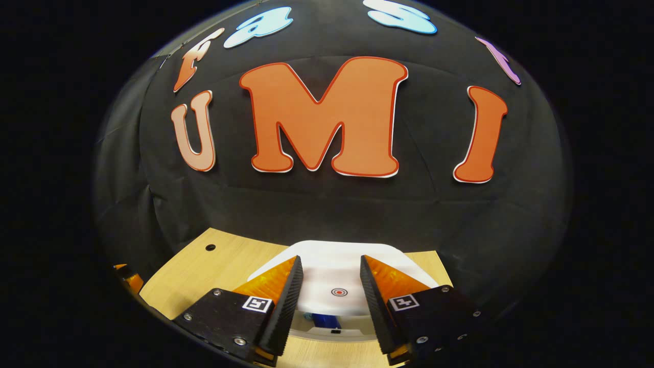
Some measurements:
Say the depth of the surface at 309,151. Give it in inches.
about 12.8 inches
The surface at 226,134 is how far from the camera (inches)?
about 13.1 inches
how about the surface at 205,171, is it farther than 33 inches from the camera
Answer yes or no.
no
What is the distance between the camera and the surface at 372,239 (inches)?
about 18.5 inches
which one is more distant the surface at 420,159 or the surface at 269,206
the surface at 269,206
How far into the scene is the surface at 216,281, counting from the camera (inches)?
about 14.6 inches
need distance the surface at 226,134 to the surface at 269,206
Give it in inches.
about 10.2 inches
